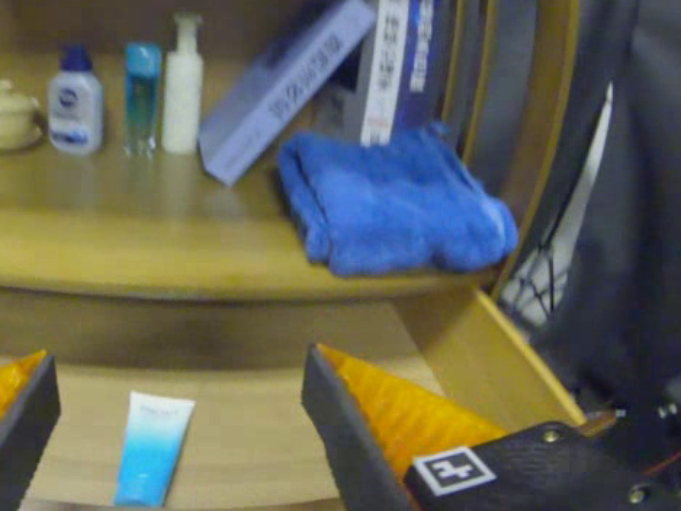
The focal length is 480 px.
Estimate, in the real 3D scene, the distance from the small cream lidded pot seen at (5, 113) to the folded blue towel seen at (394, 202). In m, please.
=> Close to 0.406 m.
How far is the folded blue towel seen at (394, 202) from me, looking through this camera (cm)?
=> 34.4 cm.
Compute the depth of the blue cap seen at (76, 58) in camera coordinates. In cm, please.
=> Depth: 39.7 cm.
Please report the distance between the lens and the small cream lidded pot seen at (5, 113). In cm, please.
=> Its depth is about 38.5 cm.
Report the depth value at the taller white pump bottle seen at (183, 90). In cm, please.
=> Roughly 48.6 cm from the viewpoint.
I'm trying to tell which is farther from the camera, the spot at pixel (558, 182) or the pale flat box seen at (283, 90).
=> The spot at pixel (558, 182) is farther.
